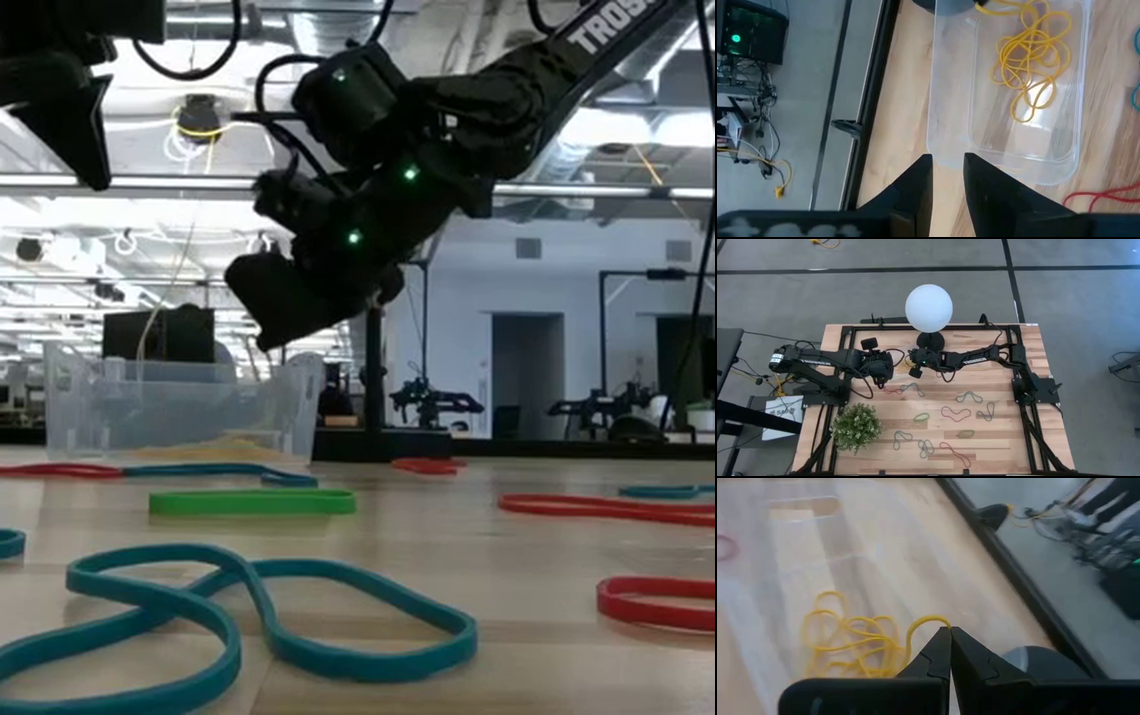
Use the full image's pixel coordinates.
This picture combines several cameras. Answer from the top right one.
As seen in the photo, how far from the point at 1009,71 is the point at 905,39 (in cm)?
17.9

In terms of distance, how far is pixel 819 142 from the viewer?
2039 millimetres

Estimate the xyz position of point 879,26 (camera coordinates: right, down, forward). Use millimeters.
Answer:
(-79, -148, 402)

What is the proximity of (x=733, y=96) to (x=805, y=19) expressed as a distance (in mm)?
1357

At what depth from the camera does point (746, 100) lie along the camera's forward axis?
2780 millimetres

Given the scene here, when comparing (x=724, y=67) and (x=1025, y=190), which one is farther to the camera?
(x=724, y=67)

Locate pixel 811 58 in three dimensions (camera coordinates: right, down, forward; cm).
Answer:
(-100.3, -51.9, 214.6)

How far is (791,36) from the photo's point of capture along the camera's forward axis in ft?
7.773

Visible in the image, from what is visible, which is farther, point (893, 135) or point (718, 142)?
point (718, 142)

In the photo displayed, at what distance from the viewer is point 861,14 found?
1795 mm

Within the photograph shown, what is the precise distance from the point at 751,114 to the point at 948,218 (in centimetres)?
308.1

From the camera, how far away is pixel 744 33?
2.155 m

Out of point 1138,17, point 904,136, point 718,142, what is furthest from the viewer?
point 718,142

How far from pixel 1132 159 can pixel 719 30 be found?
2.722 metres

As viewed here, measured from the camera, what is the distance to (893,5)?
1.308ft

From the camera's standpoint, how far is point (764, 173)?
2.546 meters

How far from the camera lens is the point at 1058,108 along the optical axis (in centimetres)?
26.6

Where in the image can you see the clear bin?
[948,96]
